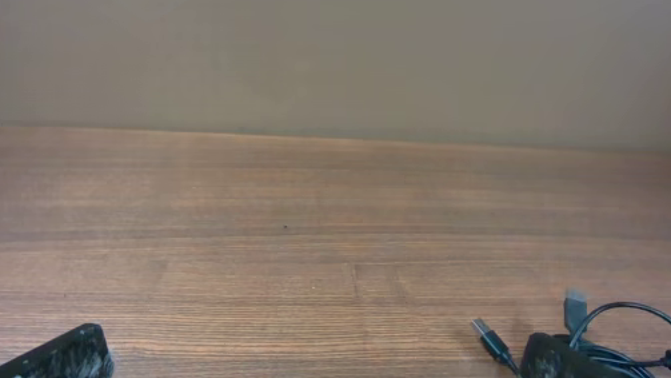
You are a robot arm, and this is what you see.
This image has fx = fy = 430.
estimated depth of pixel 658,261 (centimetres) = 44
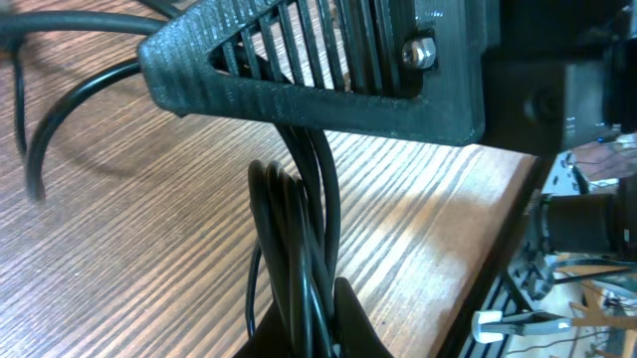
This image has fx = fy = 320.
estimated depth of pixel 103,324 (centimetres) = 16
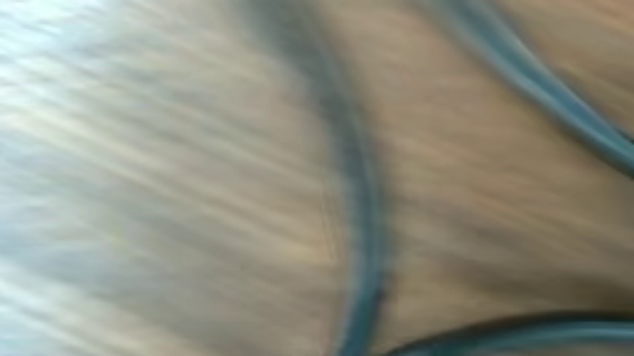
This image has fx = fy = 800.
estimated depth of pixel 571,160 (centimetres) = 9
